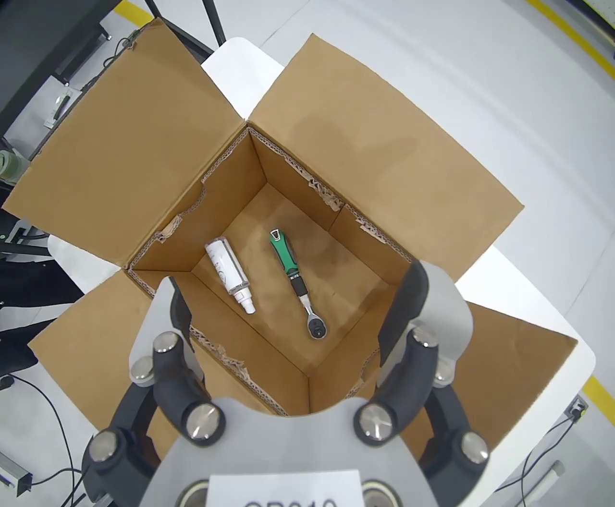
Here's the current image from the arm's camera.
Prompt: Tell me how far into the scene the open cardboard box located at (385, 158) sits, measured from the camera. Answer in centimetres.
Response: 25.2

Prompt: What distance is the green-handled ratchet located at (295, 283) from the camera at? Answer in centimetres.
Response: 39.8

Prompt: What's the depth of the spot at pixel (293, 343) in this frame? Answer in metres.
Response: 0.406

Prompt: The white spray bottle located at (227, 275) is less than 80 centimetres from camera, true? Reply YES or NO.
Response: YES

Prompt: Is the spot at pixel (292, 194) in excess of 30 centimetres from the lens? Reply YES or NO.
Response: YES

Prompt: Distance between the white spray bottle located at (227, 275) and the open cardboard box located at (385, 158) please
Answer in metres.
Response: 0.285

